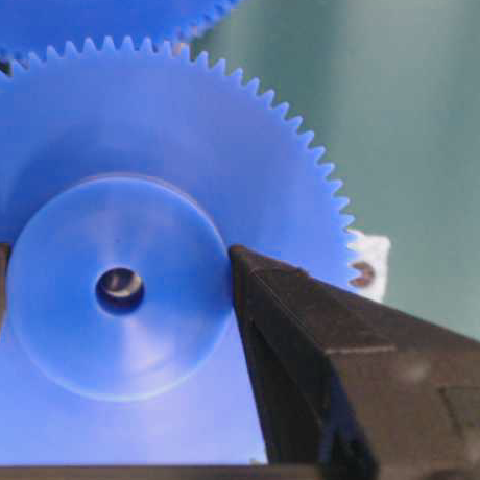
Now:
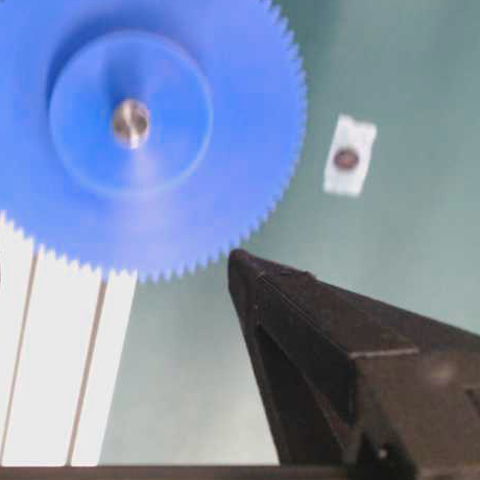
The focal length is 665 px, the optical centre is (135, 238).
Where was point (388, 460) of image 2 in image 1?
on the gripper
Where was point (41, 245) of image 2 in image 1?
hidden
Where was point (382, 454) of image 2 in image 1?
on the gripper
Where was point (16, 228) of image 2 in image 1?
hidden
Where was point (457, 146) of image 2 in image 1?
out of view
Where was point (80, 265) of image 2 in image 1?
hidden
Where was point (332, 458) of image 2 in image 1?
on the gripper
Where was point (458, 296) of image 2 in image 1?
out of view
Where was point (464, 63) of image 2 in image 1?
out of view
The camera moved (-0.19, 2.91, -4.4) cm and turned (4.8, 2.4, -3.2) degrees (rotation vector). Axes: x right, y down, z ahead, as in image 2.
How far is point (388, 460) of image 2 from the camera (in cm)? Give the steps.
In image 1: it moves with the camera, so can't triangulate
Estimated depth ~ 9.0 cm
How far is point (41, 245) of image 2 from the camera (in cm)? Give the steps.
In image 1: hidden, so can't triangulate
Estimated depth ~ 25.0 cm
